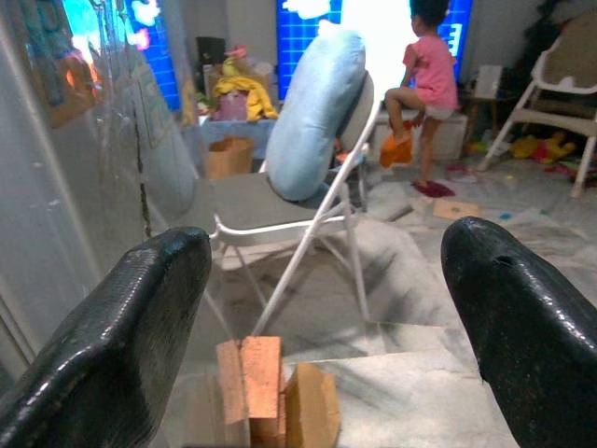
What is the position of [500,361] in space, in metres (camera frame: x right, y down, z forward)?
(0.039, 0.027, 0.074)

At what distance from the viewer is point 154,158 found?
28.4cm

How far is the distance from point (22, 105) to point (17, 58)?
0.054 ft

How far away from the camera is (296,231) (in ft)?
3.08

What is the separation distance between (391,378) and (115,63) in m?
1.01

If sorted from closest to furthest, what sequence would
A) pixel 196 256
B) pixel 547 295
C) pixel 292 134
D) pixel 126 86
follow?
pixel 547 295, pixel 196 256, pixel 126 86, pixel 292 134

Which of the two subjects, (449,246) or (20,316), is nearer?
(449,246)

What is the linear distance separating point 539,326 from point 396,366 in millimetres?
1086

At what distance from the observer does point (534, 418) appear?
0.217 ft

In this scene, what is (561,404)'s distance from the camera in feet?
0.20

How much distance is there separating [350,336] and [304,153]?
574 millimetres

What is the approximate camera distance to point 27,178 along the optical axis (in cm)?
14.4

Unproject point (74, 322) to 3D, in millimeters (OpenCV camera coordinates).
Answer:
(-37, 16, 60)

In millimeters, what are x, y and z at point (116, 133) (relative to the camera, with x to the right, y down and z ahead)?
(-108, -53, 219)

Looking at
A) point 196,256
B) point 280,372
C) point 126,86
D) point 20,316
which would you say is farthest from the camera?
point 280,372

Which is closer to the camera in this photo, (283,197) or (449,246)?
(449,246)

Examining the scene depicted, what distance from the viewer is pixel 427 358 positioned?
107.6 centimetres

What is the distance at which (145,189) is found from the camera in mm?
259

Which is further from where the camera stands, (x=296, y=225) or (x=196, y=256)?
(x=296, y=225)

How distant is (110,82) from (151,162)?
0.228 ft

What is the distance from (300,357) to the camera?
1082mm

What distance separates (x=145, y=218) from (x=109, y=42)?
0.355ft

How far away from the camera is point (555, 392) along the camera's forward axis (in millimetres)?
61
